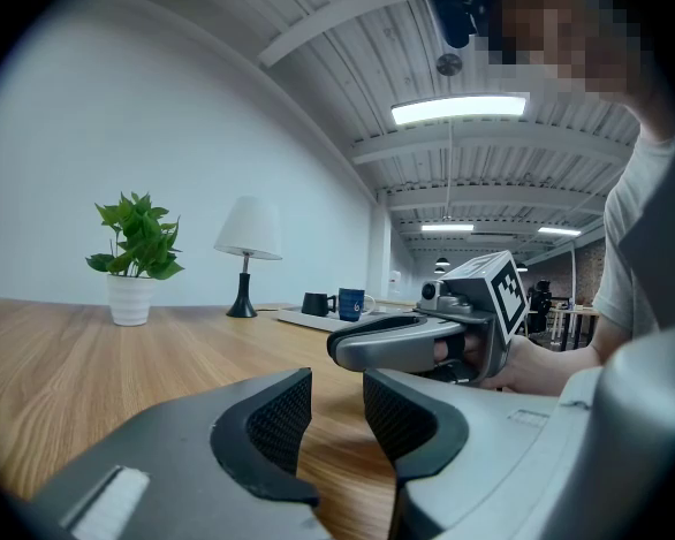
### Between the spot at pixel (262, 299) and the spot at pixel (244, 244), what's closest to the camera? Reply in plain English.
Comparing the spot at pixel (262, 299) with the spot at pixel (244, 244), the nearer to the camera is the spot at pixel (244, 244).

### Between the spot at pixel (353, 431) and the spot at pixel (311, 281), what's closest to the camera? Reply in plain English.
Comparing the spot at pixel (353, 431) with the spot at pixel (311, 281), the nearer to the camera is the spot at pixel (353, 431).

### Between the spot at pixel (378, 147) and the spot at pixel (285, 331), what's closest to the camera? Reply in plain English.
Comparing the spot at pixel (378, 147) with the spot at pixel (285, 331), the nearer to the camera is the spot at pixel (285, 331).

### Roughly how far is the spot at pixel (332, 179) from the spot at pixel (244, 244) in the actual scene? No need to be exact. Reply in plain English.
The estimated distance from the spot at pixel (244, 244) to the spot at pixel (332, 179) is 169 cm.

### Measure how far the spot at pixel (378, 147) and the spot at pixel (353, 431) are from each other. No need to be exact. Reply in plain English.
The distance of the spot at pixel (378, 147) from the spot at pixel (353, 431) is about 233 cm.

### Depth reading at the spot at pixel (332, 179)? No need to be exact. Reply in plain English.
The spot at pixel (332, 179) appears at a camera distance of 181 cm.

### Distance between the spot at pixel (285, 331) and the spot at pixel (311, 281) please
No need to be exact. Reply in plain English.
The 3D distance between the spot at pixel (285, 331) and the spot at pixel (311, 281) comes to 119 cm.

